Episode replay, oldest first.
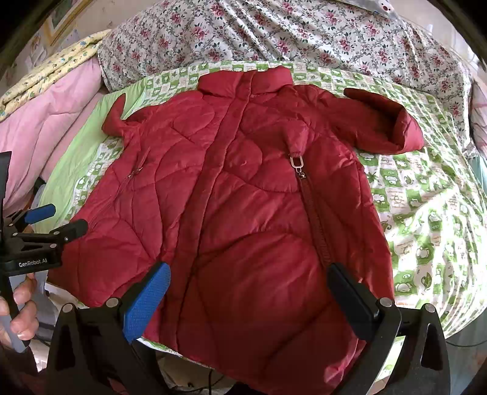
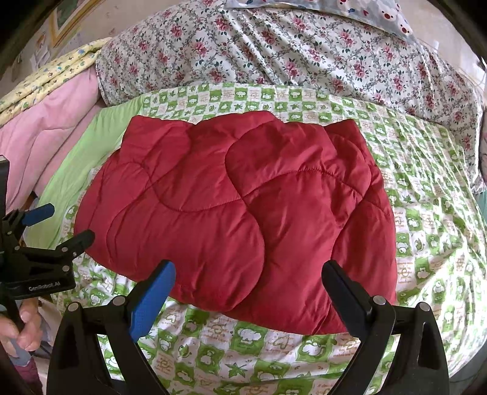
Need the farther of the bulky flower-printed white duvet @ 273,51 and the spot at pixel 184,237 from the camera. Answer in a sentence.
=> Of the bulky flower-printed white duvet @ 273,51 and the spot at pixel 184,237, the one with the larger depth is the bulky flower-printed white duvet @ 273,51.
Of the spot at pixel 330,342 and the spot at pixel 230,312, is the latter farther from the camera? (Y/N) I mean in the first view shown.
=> Y.
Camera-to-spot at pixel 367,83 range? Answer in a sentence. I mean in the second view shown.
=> Along the camera's viewing axis, the spot at pixel 367,83 is 39.2 centimeters out.
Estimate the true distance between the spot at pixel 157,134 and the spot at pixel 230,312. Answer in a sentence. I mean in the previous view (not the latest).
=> The direct distance between the spot at pixel 157,134 and the spot at pixel 230,312 works out to 35.2 centimeters.
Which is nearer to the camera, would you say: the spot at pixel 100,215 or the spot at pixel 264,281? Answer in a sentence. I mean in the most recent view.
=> From the camera's viewpoint, the closer of the spot at pixel 100,215 and the spot at pixel 264,281 is the spot at pixel 264,281.
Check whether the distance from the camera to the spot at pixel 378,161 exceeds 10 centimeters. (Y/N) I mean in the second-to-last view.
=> Y.
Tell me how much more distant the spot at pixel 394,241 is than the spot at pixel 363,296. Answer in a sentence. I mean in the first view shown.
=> Subtracting the depth of the spot at pixel 363,296 from that of the spot at pixel 394,241 gives 10.5 centimeters.
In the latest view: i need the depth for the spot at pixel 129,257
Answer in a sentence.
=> The spot at pixel 129,257 is at a depth of 18.1 centimeters.
